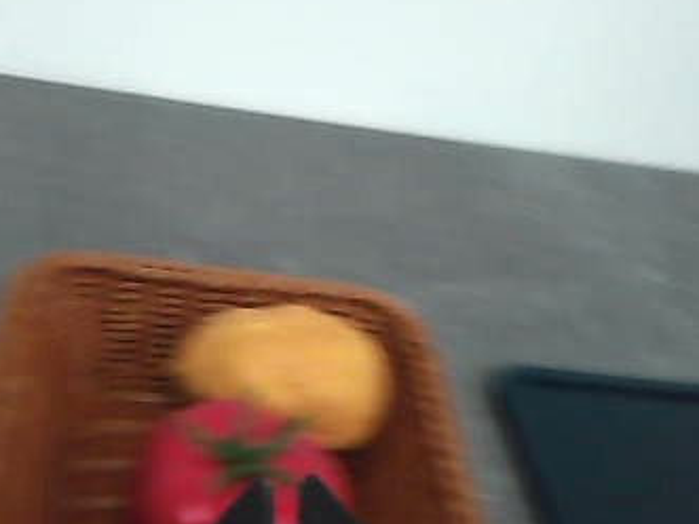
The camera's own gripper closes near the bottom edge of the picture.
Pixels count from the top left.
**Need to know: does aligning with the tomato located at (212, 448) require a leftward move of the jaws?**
Yes

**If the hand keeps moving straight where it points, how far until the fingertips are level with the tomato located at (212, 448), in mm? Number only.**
196

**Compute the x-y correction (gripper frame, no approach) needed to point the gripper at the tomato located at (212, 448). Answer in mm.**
28 left, 108 down

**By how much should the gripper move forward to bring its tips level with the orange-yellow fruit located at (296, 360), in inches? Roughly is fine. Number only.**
10

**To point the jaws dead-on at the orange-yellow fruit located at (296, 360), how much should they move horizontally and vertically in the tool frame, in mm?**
3 right, 105 down

